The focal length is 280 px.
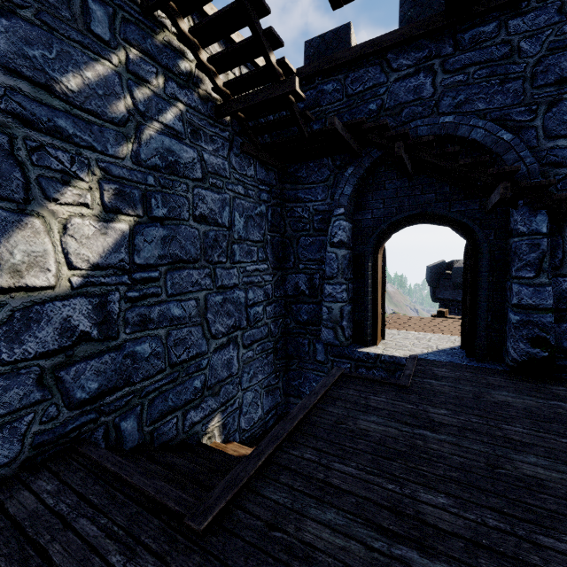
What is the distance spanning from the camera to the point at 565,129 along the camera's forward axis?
13.9ft

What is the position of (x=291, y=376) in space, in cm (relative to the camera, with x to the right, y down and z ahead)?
(21, 229, 693)

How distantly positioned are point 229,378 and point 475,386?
13.2 ft

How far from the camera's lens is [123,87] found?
344cm

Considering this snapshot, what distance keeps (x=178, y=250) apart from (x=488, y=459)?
4.42m

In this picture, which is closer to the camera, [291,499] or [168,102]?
[291,499]

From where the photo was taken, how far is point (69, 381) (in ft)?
9.93

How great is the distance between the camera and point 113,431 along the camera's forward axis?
345 centimetres

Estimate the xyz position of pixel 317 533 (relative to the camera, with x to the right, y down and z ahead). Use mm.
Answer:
(247, 1810, 2051)

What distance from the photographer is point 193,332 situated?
14.8ft

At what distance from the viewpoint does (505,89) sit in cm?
453

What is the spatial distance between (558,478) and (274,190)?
20.0ft

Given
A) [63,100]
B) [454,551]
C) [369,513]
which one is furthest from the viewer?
[63,100]

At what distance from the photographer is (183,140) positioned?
4238 millimetres

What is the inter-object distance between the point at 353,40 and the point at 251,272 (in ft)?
22.5

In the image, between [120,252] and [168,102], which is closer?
[120,252]

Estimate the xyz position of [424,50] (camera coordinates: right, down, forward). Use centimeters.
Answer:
(251, -414, 503)

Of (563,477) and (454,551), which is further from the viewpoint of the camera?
(563,477)

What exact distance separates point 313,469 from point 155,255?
10.5 ft

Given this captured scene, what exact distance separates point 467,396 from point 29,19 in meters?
6.55

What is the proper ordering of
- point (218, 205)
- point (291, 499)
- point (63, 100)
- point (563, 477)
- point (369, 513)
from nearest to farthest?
1. point (369, 513)
2. point (291, 499)
3. point (563, 477)
4. point (63, 100)
5. point (218, 205)

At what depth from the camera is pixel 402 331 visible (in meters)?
7.41

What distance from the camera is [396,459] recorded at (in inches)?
110
